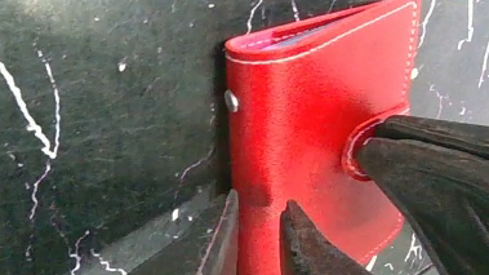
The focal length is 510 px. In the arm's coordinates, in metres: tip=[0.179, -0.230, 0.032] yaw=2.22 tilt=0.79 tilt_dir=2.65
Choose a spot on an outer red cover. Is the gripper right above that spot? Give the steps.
Outer red cover: pixel (311, 93)
Spot straight below the gripper: (243, 197)
Offset right in the picture ~ 0.021 m
Offset up in the picture ~ 0.031 m
Picture right, in the arm's axes = (cos(yaw), sin(yaw)) = (cos(2.22), sin(2.22)) = (-0.605, 0.797)
Picture up, in the arm's axes = (-sin(yaw), cos(yaw)) = (-0.797, -0.605)
Move = offset right * picture right + offset up * picture up = 0.021 * (-0.605, 0.797) + 0.031 * (-0.797, -0.605) = (-0.037, -0.002) m
Goal = tip + move = (0.179, -0.230) + (-0.037, -0.002) = (0.142, -0.232) m
Length of the move = sqrt((-0.037)**2 + (-0.002)**2) = 0.037 m
Lined up (within 0.02 m)? 0.037 >= 0.02, so no
